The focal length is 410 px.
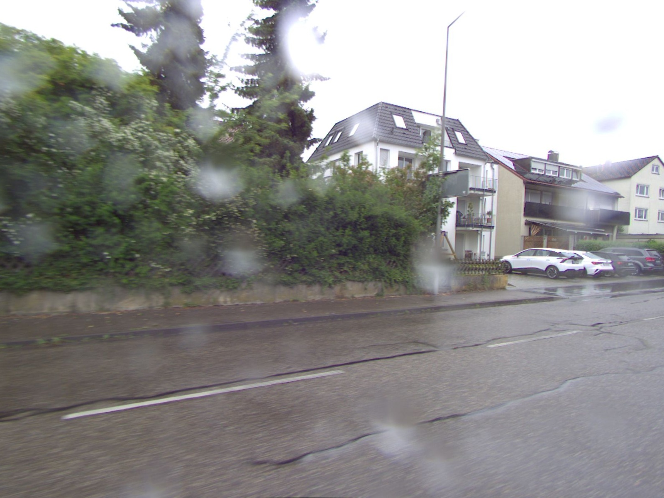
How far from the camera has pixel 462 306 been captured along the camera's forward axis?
11.0 metres

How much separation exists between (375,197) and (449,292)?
12.4 feet

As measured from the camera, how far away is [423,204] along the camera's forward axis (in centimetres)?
1319

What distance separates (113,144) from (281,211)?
4126mm

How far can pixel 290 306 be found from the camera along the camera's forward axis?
34.7 feet

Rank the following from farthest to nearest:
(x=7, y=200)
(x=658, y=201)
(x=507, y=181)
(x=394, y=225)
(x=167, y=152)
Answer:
(x=658, y=201), (x=507, y=181), (x=394, y=225), (x=167, y=152), (x=7, y=200)

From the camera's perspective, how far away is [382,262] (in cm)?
1247

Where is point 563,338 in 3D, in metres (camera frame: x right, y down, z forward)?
(4.02, 1.49, 7.34)

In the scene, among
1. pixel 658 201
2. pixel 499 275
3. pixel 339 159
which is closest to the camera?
pixel 339 159

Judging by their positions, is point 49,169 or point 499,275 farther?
point 499,275

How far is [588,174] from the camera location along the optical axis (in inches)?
2051

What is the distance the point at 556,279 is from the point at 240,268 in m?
18.0

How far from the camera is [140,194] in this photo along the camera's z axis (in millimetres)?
8781

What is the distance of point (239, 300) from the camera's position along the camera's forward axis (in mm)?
9890

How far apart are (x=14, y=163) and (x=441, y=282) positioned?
477 inches

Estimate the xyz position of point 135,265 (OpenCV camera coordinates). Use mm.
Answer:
(-4208, 341, 8503)

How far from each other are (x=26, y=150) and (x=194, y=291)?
14.1ft

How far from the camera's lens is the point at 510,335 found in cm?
741

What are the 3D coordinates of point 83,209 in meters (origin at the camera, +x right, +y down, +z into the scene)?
(-4.91, -0.74, 7.82)

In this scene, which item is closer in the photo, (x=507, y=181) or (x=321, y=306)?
(x=321, y=306)

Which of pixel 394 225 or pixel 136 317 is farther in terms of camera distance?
pixel 394 225

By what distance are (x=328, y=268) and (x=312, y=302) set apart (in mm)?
1043

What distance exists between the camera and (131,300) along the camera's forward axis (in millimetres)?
8539
